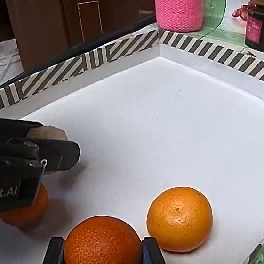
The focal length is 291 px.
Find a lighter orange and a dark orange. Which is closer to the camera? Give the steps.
Lighter orange: at (179, 219), depth ≈ 12.9 cm
Dark orange: at (103, 254), depth ≈ 10.5 cm
Compare the depths: 10.5 < 12.9
Closer: dark orange
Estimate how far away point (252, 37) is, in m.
0.34
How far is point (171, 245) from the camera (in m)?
0.13
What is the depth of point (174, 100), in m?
0.25
